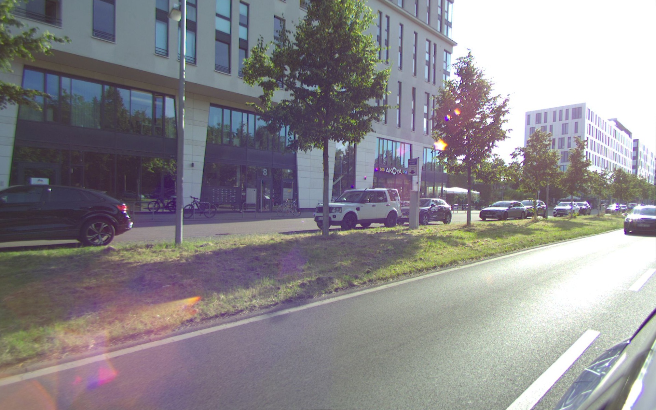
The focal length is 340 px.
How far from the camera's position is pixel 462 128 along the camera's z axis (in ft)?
53.0

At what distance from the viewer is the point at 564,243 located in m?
12.2

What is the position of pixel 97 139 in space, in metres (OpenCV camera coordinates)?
(-11.97, -3.14, 17.95)

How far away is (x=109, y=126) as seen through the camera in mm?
18371

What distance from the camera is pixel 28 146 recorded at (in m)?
16.2

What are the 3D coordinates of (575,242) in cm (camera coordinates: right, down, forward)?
(921, 147, 1241)

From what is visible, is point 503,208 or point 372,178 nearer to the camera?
point 503,208

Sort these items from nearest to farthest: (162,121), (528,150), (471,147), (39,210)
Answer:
(39,210) < (471,147) < (162,121) < (528,150)

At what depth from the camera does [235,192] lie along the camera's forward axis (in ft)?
75.9

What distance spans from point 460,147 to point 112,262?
1483cm

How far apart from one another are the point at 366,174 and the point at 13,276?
27738 mm

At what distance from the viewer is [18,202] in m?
7.71

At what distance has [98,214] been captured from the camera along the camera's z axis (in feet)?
28.6

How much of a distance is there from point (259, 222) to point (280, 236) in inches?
265

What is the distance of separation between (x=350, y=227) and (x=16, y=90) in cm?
1107

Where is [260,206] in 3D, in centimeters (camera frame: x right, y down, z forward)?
(-521, 41, 2809)

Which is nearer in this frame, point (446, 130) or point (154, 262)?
point (154, 262)

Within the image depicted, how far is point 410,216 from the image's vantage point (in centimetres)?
1526

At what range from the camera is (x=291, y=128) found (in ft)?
35.8

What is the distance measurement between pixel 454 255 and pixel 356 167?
22474 millimetres

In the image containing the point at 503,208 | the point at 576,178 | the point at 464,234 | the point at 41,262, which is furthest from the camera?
the point at 576,178

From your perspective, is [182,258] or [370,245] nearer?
[182,258]

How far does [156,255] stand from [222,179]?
79.7ft
